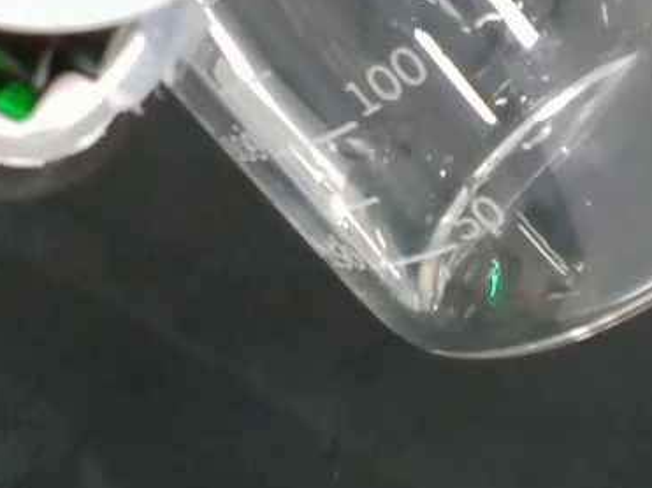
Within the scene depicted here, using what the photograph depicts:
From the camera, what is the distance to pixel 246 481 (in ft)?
0.864

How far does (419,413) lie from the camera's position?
0.925 ft

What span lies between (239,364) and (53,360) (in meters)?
0.046

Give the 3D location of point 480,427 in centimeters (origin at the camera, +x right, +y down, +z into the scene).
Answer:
(4.1, 4.9, 28.8)

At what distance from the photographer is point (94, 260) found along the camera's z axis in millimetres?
255

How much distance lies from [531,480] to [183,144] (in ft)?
0.425

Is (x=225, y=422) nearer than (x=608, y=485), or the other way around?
(x=225, y=422)

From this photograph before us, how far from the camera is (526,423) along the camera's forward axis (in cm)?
29.3

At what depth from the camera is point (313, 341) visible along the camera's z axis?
10.76 inches

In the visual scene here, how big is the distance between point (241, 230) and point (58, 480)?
7.5 centimetres

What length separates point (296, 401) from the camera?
0.886 feet

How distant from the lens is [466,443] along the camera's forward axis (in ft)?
0.939

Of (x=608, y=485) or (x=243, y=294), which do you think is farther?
(x=608, y=485)

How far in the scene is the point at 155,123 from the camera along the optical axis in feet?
0.863

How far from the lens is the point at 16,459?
9.62 inches

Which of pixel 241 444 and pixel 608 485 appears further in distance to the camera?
pixel 608 485

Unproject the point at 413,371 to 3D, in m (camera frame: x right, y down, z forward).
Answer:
(0.023, 0.034, 0.283)

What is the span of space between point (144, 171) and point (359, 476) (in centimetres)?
9.5

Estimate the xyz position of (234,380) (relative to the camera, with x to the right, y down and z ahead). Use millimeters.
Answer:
(-23, 34, 265)

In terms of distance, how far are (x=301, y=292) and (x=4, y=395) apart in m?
0.077

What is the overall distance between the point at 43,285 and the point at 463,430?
0.116 m
